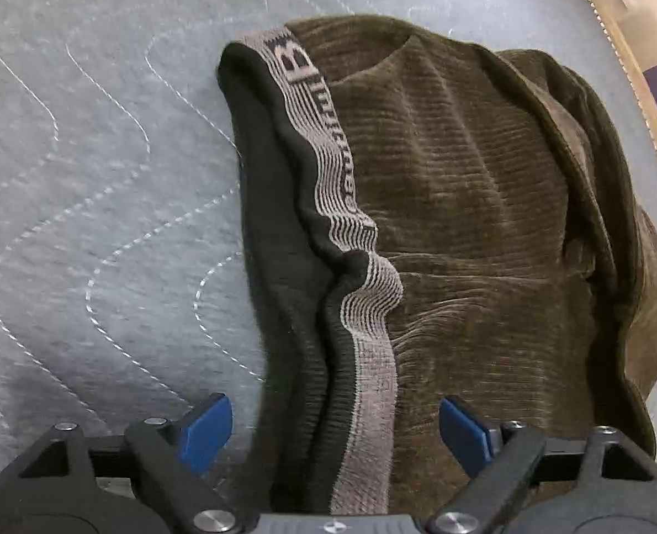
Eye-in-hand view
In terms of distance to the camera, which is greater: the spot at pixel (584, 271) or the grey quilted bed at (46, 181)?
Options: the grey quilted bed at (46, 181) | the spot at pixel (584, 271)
the spot at pixel (584, 271)
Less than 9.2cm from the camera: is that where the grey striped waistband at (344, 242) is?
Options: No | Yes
No
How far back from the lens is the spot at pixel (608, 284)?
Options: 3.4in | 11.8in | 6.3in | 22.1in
11.8in
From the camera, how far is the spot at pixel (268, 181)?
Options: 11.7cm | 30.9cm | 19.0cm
19.0cm
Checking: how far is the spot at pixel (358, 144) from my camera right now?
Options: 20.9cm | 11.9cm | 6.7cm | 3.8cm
20.9cm
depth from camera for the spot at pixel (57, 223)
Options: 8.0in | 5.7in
5.7in
